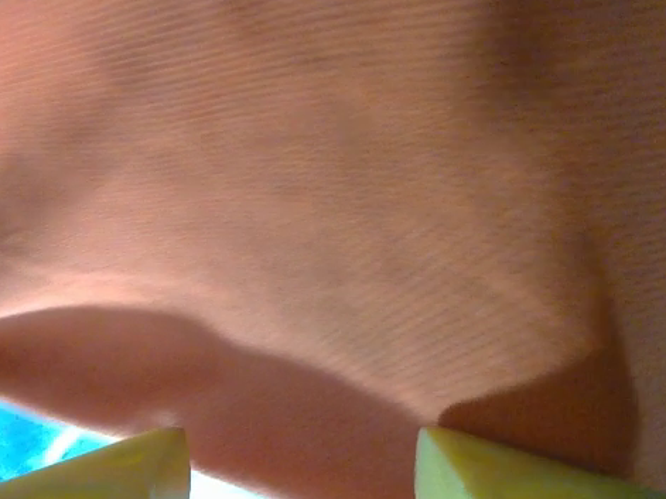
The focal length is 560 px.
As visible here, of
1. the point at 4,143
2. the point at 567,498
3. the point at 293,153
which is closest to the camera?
the point at 567,498

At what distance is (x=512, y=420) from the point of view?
9.2cm

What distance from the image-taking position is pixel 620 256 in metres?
0.08

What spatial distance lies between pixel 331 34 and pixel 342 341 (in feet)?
0.17

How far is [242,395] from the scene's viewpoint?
0.12 metres

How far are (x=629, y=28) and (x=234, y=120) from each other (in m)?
0.06

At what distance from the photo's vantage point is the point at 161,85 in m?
0.10

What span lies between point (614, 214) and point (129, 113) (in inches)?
3.34

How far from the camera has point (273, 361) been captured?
11.5 cm

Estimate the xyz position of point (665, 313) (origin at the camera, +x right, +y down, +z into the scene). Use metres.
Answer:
(0.044, 0.008, 0.076)

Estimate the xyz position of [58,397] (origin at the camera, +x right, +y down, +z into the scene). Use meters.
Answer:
(-0.083, 0.045, 0.162)

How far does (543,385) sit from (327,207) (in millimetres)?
44

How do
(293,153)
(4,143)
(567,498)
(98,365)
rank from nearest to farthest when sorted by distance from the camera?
(567,498) → (293,153) → (4,143) → (98,365)

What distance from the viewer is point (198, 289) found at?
116 mm

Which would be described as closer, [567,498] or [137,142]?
[567,498]

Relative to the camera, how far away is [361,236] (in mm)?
92

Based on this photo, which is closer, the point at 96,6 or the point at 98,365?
the point at 96,6

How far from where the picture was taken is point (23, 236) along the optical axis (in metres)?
0.14

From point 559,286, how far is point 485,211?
0.01m

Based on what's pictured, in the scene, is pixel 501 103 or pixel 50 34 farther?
pixel 50 34

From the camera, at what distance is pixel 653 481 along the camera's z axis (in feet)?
0.28

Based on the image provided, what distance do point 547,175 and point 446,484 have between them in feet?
0.14

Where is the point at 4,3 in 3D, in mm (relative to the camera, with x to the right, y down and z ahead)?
(-68, -51, 109)
